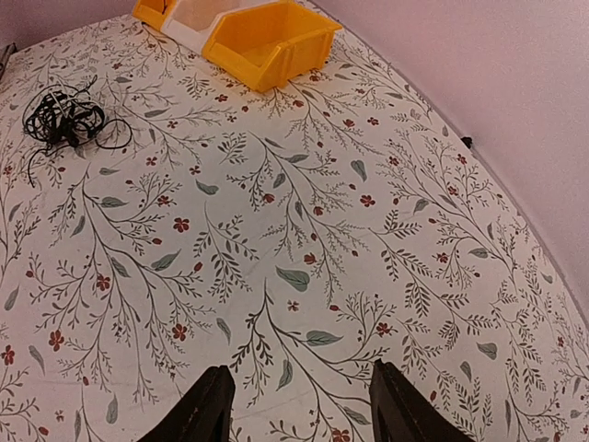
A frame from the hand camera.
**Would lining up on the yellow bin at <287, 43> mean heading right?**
no

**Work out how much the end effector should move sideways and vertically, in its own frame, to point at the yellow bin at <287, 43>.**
10 millimetres left / 137 millimetres up

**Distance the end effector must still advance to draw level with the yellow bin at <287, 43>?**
~355 millimetres

